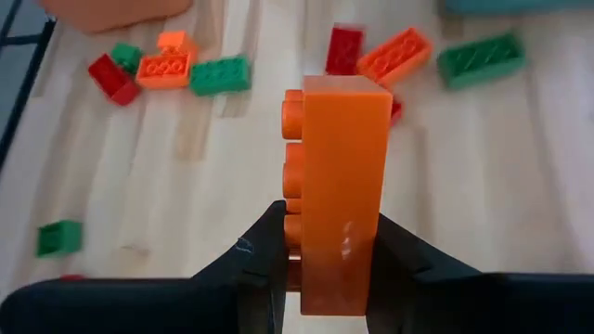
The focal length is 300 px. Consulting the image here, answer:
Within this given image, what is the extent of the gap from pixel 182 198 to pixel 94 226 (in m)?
0.105

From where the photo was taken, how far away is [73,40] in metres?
0.421

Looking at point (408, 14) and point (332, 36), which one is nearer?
point (332, 36)

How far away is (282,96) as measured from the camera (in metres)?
0.323

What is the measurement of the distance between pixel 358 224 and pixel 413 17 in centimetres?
31.6

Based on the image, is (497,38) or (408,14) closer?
(497,38)

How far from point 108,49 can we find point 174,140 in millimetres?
185

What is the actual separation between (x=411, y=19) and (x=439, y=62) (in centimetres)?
7.0

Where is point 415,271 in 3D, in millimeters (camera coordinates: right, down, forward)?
(24, 22, 61)

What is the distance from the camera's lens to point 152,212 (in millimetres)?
311

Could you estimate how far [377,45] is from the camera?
0.318m

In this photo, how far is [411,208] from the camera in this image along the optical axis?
0.261 meters

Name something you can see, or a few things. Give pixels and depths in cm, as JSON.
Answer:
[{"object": "orange block", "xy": [336, 189], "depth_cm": 7.6}]

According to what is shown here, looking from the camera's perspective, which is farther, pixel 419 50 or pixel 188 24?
pixel 188 24

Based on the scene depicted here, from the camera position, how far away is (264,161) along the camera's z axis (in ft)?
0.994

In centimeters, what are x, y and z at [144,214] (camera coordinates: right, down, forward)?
(-15.7, 5.2, 31.2)

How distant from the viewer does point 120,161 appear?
0.339 meters

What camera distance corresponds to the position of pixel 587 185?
0.238 m
